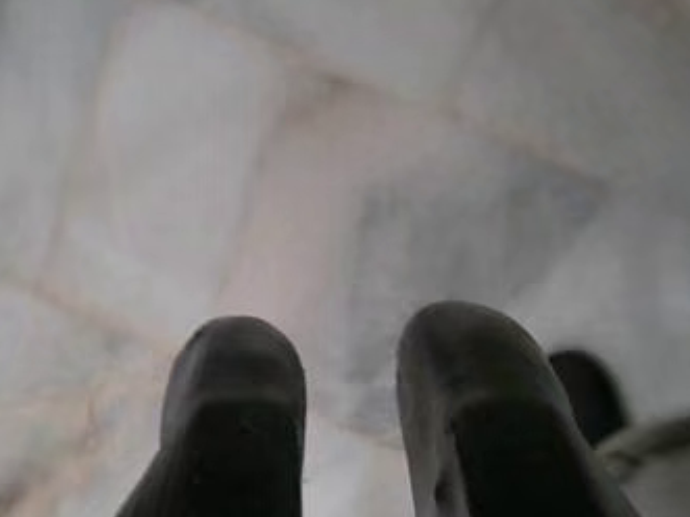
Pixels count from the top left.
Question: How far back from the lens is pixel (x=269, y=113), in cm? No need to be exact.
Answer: 67 cm

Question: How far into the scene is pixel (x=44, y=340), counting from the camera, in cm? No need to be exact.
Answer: 68 cm

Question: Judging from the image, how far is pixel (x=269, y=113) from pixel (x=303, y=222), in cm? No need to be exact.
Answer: 9 cm

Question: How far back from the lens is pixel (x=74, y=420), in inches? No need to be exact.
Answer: 27 in

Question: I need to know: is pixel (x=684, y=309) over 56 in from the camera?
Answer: No

